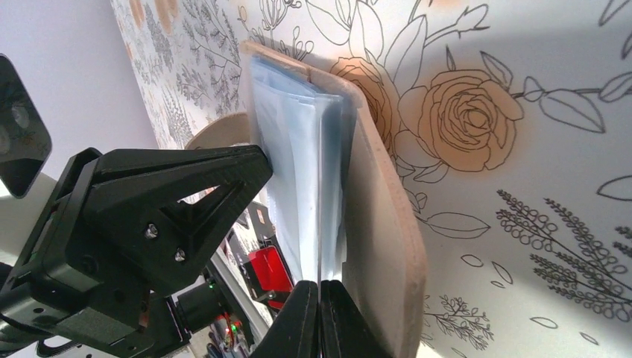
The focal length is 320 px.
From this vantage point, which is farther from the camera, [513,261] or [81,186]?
[81,186]

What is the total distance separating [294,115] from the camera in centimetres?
11.2

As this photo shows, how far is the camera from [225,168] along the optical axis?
0.154m

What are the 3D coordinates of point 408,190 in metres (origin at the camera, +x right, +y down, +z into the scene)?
(0.029, 0.003, 0.104)

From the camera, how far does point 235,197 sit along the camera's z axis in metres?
0.165

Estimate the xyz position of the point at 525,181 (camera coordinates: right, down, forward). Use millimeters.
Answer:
(47, 0, 72)

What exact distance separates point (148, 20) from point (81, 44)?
0.316 metres

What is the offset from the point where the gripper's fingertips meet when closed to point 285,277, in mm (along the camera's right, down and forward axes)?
(-25, 37, 141)

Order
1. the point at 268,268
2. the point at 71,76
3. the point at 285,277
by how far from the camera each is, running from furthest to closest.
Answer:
1. the point at 71,76
2. the point at 268,268
3. the point at 285,277

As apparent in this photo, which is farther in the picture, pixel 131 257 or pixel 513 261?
pixel 131 257

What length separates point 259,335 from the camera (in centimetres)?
40.0

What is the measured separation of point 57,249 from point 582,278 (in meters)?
0.161

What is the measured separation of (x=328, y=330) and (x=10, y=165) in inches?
5.16

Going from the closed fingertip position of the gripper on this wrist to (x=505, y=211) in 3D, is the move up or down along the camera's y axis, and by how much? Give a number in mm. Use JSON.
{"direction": "up", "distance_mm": 27}

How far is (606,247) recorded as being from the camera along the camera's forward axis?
0.063m

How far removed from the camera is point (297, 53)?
0.130 metres

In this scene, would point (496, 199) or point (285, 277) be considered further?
point (285, 277)

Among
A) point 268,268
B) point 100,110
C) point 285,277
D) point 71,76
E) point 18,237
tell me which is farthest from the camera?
point 100,110

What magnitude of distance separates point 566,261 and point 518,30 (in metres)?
0.051

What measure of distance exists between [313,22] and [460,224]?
8.5 centimetres

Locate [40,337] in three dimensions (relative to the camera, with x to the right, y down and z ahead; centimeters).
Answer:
(-13.9, 7.8, 16.0)

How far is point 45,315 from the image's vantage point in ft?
0.391

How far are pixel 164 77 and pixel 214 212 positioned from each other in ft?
0.882

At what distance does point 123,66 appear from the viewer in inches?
23.28

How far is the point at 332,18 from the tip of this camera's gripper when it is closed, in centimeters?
8.9

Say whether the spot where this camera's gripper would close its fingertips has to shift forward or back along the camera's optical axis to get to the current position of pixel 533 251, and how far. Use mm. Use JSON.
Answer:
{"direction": "back", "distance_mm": 20}

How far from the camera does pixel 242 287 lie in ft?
1.343
